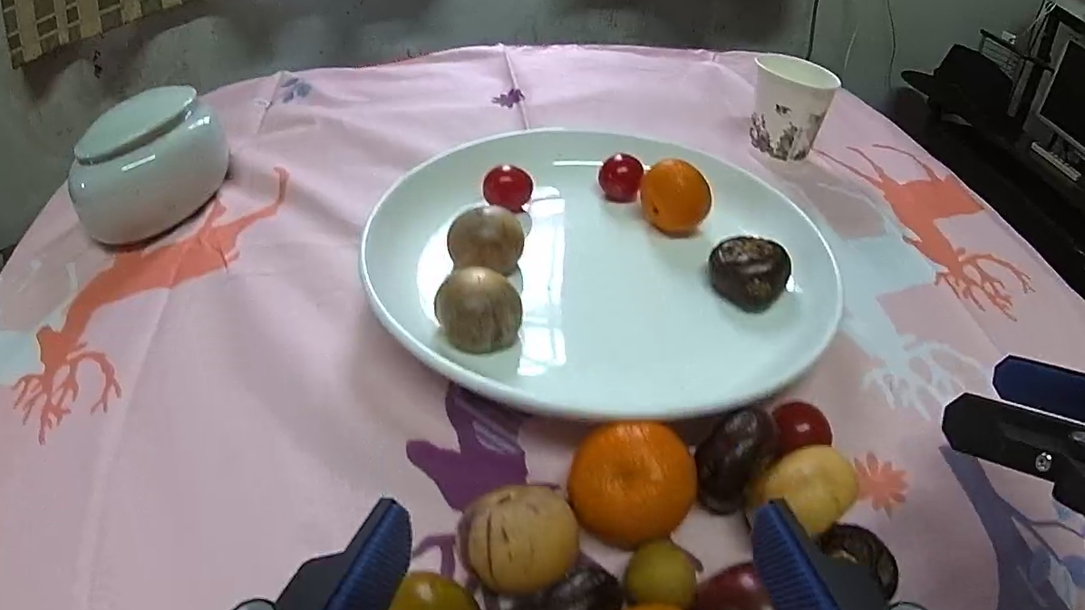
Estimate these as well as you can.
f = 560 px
Estimate how far the paper cup located at (793, 91) lies from the round brown fruit located at (732, 606) in the physical scene.
Approx. 367 millimeters
Work out how far the paper cup is from the camera's viewpoint.
Approx. 366 millimeters
Does the tan round fruit located at (516, 533) stretch wider than 60 millimeters? Reply YES or NO.
NO
Compute the depth of the tan round fruit located at (516, 533) in camera coordinates.
Approx. 167 millimeters
